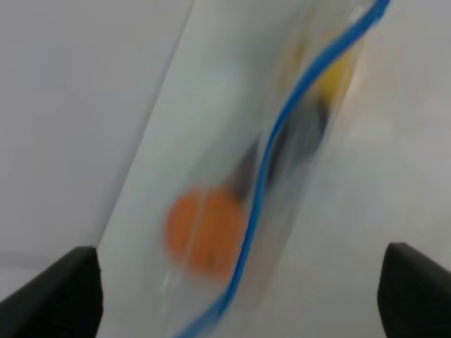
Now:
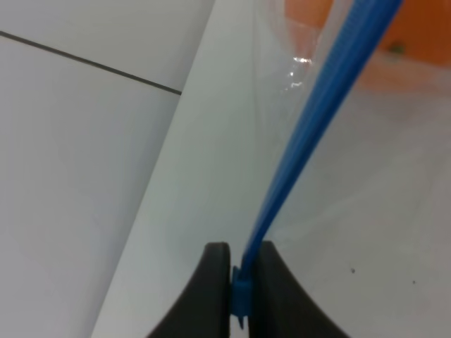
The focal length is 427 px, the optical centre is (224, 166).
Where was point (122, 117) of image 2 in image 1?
[57, 251]
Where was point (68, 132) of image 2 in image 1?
[11, 265]
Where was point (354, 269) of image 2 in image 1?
out of view
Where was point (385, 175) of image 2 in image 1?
[258, 306]
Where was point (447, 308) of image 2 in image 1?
out of view
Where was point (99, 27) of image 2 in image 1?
[46, 185]
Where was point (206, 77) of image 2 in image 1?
[133, 224]
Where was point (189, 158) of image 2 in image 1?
[120, 285]
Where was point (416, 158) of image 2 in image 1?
[273, 296]
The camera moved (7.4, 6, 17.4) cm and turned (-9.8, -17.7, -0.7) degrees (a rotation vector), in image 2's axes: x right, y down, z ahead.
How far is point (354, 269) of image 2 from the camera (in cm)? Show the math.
In image 1: out of view, so can't triangulate
Depth ~ 22.7 cm
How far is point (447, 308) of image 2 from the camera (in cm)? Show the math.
In image 1: out of view, so can't triangulate
Depth ~ 18.8 cm
